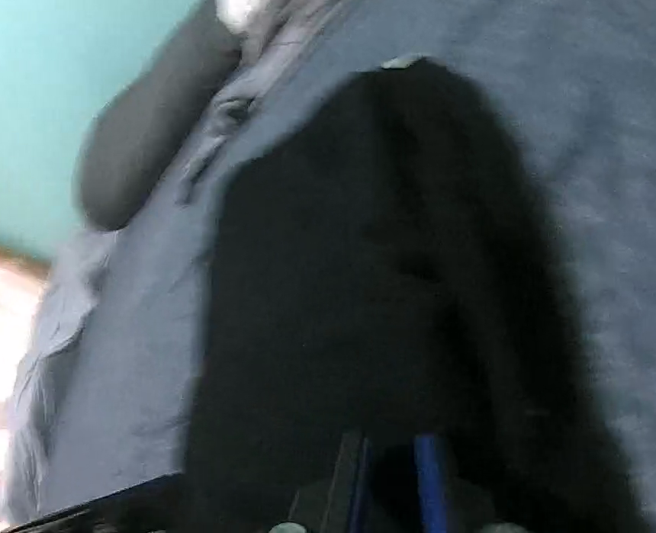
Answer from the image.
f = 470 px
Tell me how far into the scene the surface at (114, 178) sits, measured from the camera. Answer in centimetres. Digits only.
119.3
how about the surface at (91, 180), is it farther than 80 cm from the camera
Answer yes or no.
Yes.
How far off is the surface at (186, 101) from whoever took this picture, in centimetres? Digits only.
100.6
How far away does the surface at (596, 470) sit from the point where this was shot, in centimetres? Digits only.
11.4
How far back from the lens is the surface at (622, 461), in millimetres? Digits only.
110
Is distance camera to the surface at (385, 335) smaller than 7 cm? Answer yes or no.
No.
